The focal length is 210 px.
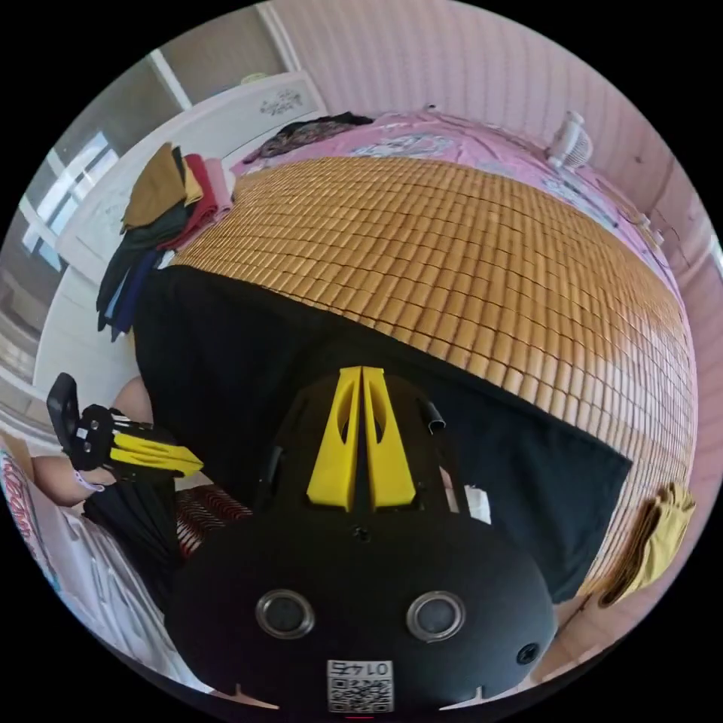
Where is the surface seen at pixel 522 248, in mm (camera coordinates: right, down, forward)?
(303, -229, 299)

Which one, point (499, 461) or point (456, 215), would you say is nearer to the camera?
point (499, 461)

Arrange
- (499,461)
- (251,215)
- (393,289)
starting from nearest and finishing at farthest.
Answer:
(499,461) → (393,289) → (251,215)

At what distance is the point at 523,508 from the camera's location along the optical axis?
186 mm

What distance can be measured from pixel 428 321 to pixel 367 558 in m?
0.289

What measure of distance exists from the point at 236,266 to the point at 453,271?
46.1 centimetres

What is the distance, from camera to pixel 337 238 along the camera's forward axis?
379mm

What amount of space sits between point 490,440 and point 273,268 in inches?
18.69

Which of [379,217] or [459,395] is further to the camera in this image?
[379,217]

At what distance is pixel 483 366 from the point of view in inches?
10.00

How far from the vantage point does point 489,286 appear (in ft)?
0.942

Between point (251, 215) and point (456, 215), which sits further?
point (251, 215)

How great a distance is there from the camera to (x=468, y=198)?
1.197ft

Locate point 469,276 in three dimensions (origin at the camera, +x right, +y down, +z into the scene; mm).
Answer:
(171, -150, 301)

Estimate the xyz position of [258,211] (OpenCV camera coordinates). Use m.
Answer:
(-0.316, -0.469, 0.483)

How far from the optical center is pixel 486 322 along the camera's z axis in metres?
0.271

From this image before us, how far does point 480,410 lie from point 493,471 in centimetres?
7.9

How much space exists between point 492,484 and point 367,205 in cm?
56.5

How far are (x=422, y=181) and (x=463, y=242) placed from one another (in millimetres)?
262

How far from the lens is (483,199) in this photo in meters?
0.355

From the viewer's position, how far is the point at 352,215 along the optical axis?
39.7cm

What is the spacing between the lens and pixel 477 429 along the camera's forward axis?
0.758 ft

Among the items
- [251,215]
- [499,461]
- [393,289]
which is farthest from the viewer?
[251,215]
